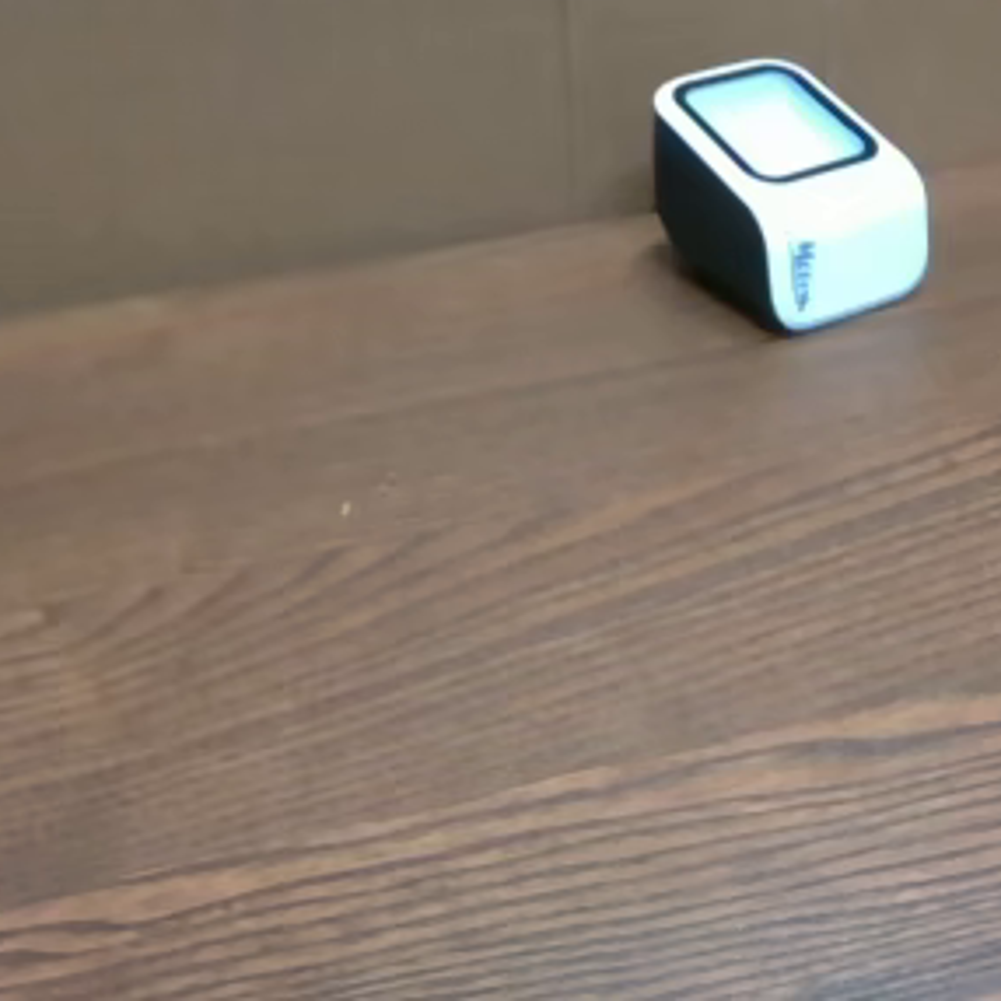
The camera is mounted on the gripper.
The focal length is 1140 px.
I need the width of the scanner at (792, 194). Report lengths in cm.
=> Something like 11.5 centimeters.
